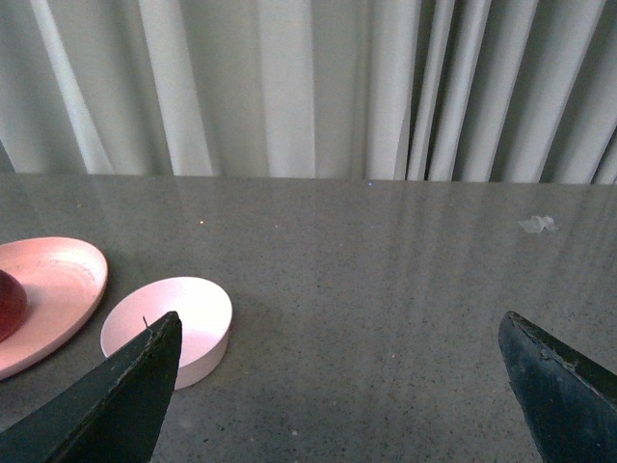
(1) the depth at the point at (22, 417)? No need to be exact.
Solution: Around 0.33 m
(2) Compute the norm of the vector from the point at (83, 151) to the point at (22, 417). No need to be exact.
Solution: Around 0.54 m
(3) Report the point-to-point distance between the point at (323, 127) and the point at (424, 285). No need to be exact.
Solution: Around 0.34 m
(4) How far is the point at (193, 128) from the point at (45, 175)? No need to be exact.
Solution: Around 0.34 m
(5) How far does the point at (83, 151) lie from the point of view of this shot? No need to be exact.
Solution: Around 0.73 m
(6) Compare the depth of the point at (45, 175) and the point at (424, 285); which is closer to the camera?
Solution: The point at (424, 285)
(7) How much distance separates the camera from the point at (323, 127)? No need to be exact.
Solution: Around 0.67 m
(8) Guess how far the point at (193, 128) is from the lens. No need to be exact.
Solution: Around 0.68 m
